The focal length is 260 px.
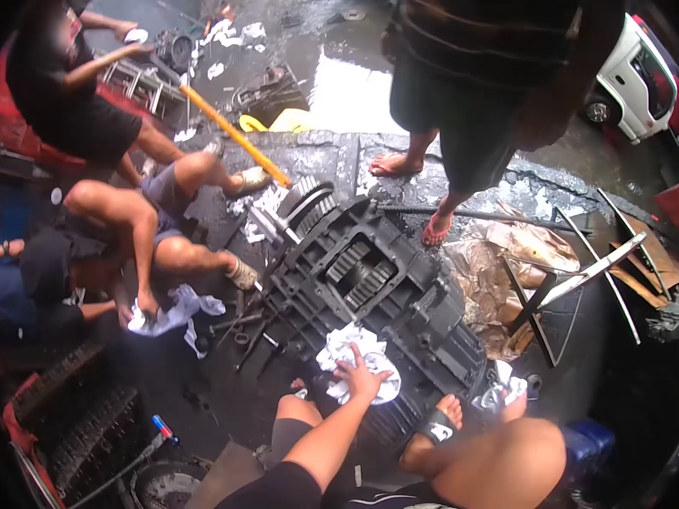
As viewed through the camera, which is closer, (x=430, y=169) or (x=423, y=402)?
(x=423, y=402)

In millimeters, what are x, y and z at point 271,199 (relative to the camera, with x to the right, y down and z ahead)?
(-322, -266, 1202)

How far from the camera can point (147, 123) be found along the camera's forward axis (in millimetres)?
747

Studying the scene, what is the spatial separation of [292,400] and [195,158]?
32.11 inches

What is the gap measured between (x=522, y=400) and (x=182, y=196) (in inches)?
48.61

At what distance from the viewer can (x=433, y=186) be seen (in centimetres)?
116.1

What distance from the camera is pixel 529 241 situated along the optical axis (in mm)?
1060

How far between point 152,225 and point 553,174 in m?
1.970

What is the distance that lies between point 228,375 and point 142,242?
81.9 centimetres

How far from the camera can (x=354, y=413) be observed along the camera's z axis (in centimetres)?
44.0

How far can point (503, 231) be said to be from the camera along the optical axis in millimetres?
1097

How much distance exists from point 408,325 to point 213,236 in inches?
41.62

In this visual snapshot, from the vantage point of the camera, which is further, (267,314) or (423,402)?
(267,314)

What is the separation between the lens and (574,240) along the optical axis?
1013 mm

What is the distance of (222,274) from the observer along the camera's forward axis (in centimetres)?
117.0

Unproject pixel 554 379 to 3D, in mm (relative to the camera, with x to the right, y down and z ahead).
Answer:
(1160, 662, 911)

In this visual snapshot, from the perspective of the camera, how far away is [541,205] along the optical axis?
112.3 cm

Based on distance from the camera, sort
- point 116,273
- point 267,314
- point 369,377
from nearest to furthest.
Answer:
1. point 369,377
2. point 267,314
3. point 116,273

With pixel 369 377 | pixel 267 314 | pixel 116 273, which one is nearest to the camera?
pixel 369 377

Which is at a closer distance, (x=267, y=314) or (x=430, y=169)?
(x=267, y=314)

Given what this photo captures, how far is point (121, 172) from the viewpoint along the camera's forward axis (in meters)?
1.053

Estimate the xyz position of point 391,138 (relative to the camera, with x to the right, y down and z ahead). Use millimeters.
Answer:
(258, -582, 1194)

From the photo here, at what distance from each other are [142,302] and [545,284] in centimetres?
141.9
